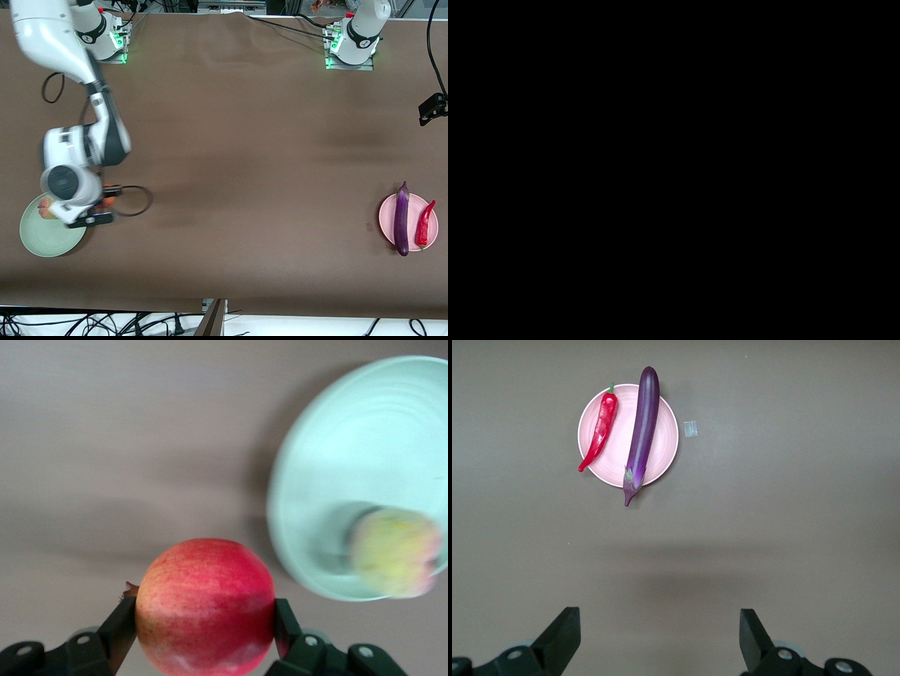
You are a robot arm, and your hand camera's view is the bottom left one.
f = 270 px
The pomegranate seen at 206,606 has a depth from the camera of 5 in.
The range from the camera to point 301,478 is 10 in.
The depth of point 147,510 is 10 in.
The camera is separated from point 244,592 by 5 in.
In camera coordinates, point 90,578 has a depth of 10 in.
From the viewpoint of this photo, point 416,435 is 10 in away.
